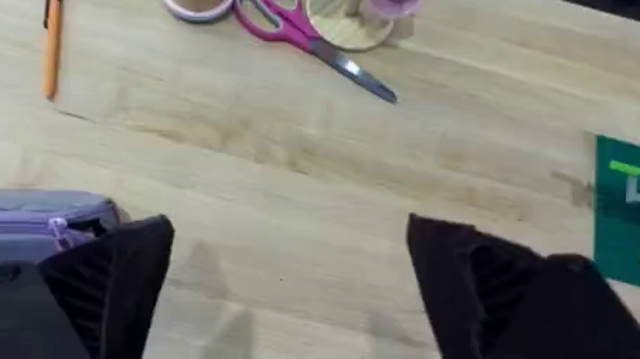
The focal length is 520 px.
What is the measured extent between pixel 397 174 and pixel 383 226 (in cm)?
5.9

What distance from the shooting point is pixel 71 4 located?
0.535 meters

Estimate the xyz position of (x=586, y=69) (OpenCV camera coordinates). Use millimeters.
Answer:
(308, -127, 624)

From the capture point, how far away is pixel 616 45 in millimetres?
647

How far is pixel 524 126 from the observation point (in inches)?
22.81

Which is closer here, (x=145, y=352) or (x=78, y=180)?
(x=145, y=352)

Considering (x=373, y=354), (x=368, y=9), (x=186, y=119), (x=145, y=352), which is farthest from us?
(x=368, y=9)

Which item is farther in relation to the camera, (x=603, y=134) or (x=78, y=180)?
(x=603, y=134)

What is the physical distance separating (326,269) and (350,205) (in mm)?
68

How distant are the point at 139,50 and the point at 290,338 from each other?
0.328 metres

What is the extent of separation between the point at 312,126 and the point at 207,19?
6.39 inches

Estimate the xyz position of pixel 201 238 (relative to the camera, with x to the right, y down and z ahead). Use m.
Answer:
(-0.109, 0.054, 0.468)

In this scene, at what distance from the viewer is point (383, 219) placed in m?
0.508

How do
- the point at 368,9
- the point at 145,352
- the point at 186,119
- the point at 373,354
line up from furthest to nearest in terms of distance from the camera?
the point at 368,9 → the point at 186,119 → the point at 373,354 → the point at 145,352

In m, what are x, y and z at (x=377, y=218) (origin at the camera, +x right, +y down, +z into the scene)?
(0.055, 0.038, 0.508)

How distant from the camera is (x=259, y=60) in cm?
55.1

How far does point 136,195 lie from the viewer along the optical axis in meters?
0.472

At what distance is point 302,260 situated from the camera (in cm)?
47.8

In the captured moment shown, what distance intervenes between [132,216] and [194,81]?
0.156 meters

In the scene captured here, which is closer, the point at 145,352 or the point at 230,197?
the point at 145,352

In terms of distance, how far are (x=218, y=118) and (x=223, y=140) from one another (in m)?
0.026

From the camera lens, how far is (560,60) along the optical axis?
62.2 cm

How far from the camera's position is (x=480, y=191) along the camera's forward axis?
0.539 metres
